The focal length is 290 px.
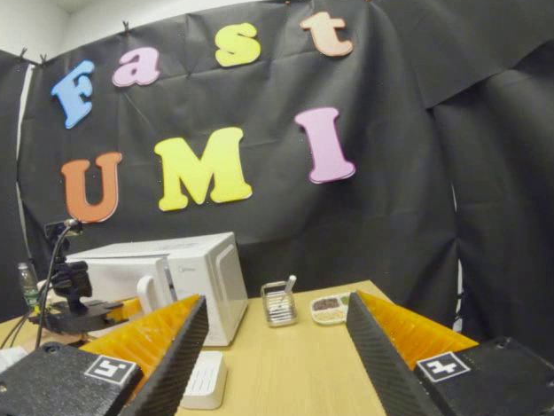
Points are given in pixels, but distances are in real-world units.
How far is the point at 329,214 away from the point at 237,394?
2.362ft

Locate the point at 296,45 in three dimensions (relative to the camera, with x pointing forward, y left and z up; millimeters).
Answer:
(999, -88, 758)

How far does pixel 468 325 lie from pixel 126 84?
72.22 inches

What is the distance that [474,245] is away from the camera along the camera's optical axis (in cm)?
79.0

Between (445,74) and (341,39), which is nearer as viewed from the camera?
(445,74)

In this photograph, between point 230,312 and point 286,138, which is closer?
point 230,312

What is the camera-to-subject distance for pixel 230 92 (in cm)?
101.9

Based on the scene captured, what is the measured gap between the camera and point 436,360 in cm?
7.3

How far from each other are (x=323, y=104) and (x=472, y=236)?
0.76 m

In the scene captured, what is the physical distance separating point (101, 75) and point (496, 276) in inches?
71.40

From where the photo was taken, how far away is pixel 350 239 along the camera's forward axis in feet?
3.15

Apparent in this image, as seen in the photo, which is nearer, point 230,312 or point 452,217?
point 230,312

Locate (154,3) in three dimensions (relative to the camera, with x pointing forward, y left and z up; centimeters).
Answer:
(123.4, 77.7, 145.8)

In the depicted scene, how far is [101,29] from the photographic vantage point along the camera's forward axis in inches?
49.17

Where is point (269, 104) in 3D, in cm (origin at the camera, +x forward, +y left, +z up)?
(100.8, 2.8, 44.3)

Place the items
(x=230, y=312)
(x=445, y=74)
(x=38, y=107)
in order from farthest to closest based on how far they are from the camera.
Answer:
(x=38, y=107), (x=445, y=74), (x=230, y=312)

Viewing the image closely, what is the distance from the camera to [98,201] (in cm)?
98.9

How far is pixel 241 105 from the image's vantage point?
1.02 metres

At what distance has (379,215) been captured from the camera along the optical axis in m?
0.95

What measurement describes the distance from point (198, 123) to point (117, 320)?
0.86 meters

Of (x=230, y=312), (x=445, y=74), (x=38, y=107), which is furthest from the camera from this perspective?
(x=38, y=107)

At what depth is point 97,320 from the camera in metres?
0.36

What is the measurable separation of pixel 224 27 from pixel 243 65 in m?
0.28
